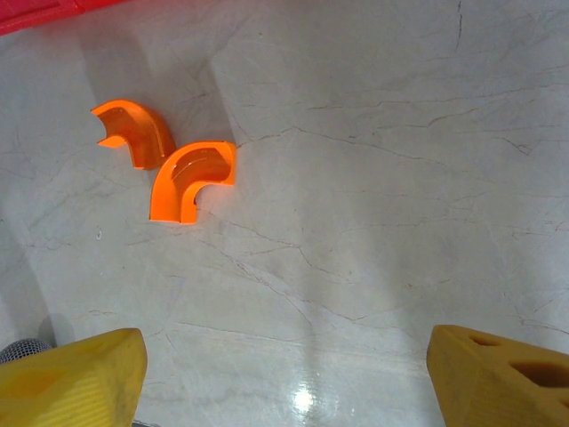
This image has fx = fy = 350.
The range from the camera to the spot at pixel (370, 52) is 23.4cm.
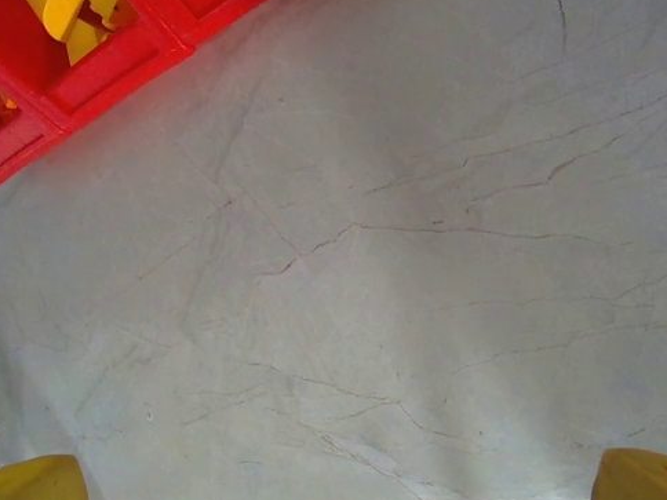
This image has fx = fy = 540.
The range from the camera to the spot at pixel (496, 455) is 22.4cm.
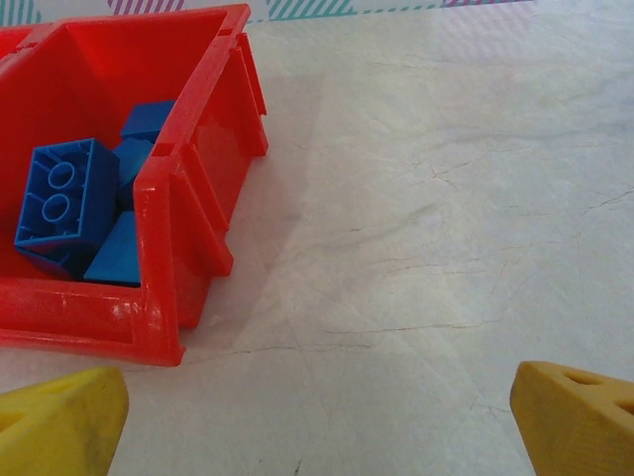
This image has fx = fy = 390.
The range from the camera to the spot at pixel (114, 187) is 18.2cm.
